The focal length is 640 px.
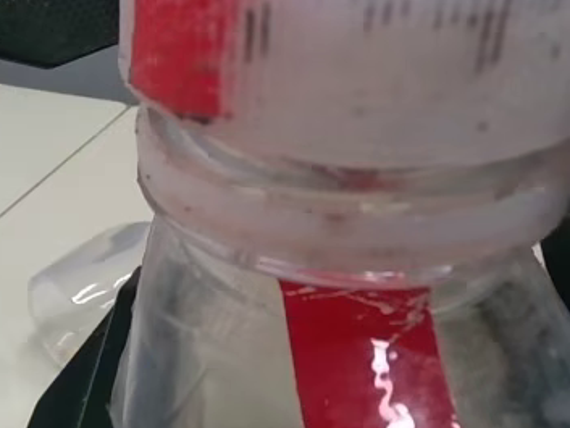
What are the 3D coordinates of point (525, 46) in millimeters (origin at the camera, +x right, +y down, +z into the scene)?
(23, -16, 61)

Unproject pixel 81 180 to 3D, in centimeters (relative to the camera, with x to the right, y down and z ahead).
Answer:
(-16.5, -2.8, 51.6)

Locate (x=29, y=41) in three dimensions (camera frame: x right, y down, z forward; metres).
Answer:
(-0.034, -0.023, 0.085)

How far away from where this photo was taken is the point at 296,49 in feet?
0.20

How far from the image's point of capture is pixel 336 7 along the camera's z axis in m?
0.06

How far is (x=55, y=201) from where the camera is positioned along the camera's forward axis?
0.48m

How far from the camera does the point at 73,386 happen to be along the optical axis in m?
0.07

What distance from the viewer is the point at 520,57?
61 millimetres

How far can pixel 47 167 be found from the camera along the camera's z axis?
53.2 centimetres

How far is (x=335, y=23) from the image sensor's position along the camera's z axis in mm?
59

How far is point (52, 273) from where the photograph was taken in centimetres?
36.1

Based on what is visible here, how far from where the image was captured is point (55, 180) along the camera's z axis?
0.51 meters
